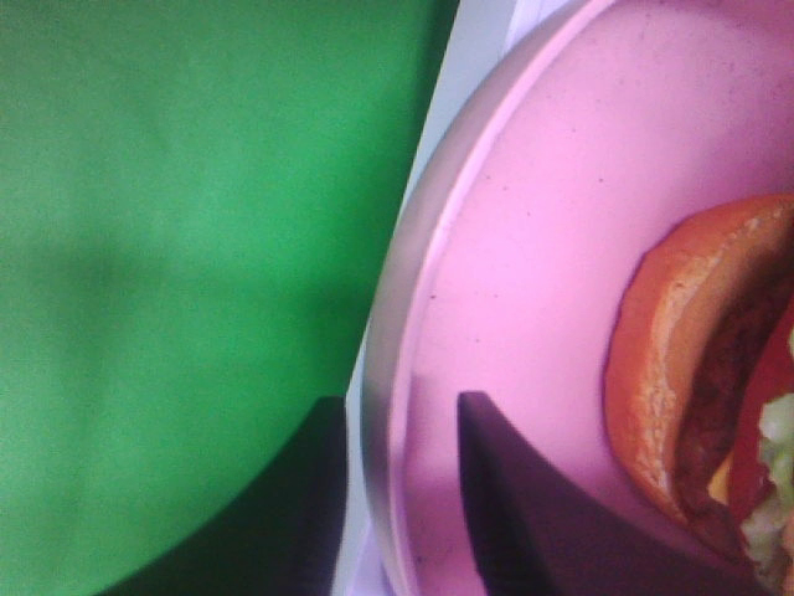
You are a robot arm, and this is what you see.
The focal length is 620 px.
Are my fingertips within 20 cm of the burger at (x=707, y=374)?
Yes
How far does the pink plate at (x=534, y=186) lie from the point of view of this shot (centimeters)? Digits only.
15.4
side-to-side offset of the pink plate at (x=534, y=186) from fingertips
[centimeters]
right 3.0
